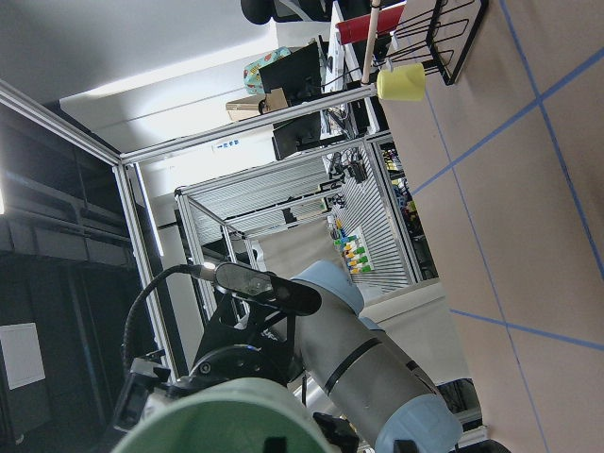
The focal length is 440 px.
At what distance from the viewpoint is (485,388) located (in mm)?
1321

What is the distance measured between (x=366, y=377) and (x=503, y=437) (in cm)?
115.0

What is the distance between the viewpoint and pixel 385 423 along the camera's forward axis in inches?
14.74

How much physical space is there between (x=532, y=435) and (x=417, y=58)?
0.975 m

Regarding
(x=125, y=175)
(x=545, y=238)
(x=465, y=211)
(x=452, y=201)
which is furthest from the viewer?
(x=125, y=175)

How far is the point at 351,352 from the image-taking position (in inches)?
16.38

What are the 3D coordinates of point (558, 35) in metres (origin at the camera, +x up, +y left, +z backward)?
(0.259, -0.349, -0.591)

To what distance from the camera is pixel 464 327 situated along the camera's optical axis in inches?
52.97

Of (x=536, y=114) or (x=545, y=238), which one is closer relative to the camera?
(x=536, y=114)

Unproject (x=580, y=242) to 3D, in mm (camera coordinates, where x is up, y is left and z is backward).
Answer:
(-27, -433, -674)

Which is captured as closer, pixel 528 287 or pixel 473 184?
pixel 528 287

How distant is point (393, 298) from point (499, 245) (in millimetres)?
798

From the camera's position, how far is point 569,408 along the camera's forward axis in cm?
85.4

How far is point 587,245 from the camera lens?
66.2 centimetres

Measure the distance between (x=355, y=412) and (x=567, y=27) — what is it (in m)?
0.553

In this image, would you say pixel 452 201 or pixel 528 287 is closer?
pixel 528 287

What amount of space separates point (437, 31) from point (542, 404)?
33.62 inches

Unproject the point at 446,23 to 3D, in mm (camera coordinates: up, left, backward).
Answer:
(411, -294, -884)

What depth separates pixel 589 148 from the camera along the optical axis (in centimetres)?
59.7

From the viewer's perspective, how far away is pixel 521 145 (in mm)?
757

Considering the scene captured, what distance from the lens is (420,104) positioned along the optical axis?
116.8 centimetres

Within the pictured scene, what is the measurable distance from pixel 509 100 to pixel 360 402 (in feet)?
1.979

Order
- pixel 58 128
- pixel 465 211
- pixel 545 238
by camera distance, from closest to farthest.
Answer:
pixel 545 238 → pixel 465 211 → pixel 58 128
